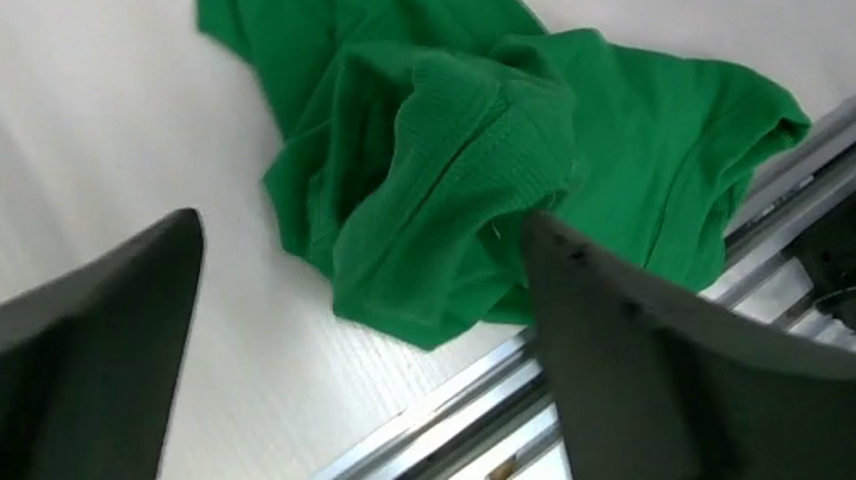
Give the lateral move that would center the gripper on the green garment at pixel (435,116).
Answer: Roughly 22 mm to the right for the green garment.
Would moving the gripper 50 mm in its pointing direction leave it still before the green garment? True or false?
Answer: true
